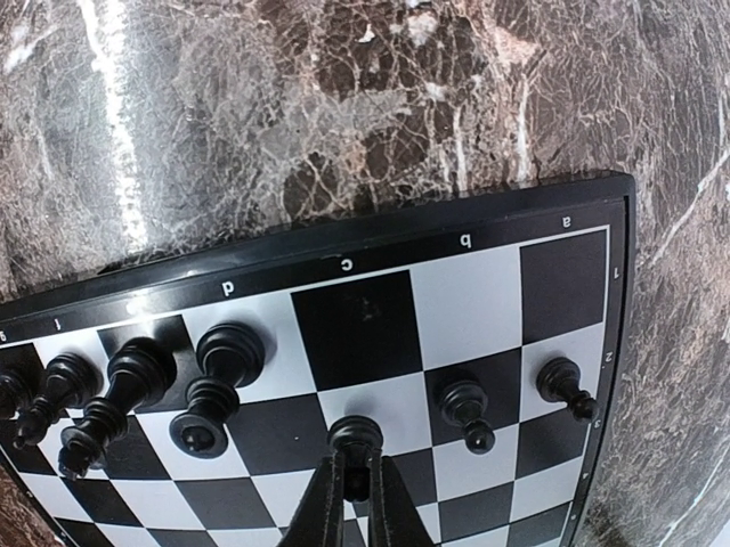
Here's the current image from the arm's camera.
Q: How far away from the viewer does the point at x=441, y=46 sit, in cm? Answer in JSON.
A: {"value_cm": 9.8}
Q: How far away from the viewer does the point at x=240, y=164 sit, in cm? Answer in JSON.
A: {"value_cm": 10.6}
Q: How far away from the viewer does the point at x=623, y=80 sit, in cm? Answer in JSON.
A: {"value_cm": 10.2}
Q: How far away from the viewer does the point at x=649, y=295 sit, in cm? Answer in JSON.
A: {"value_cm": 12.8}
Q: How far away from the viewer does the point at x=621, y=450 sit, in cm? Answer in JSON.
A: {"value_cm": 15.5}
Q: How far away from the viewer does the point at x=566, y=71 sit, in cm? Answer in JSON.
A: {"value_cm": 10.1}
